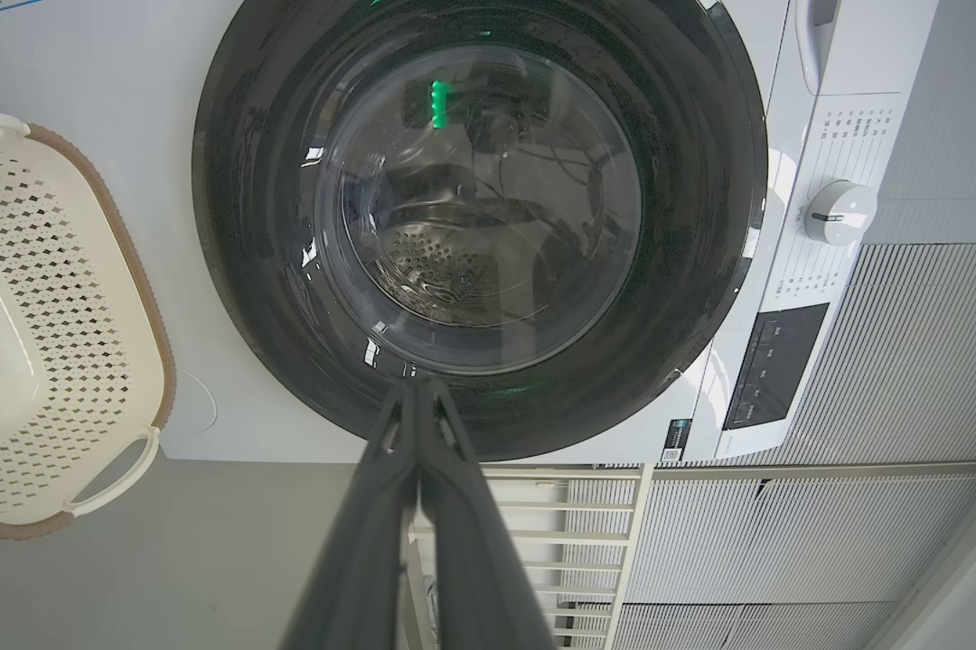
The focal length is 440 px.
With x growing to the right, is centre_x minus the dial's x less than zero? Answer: Yes
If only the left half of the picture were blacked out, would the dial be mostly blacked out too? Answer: No
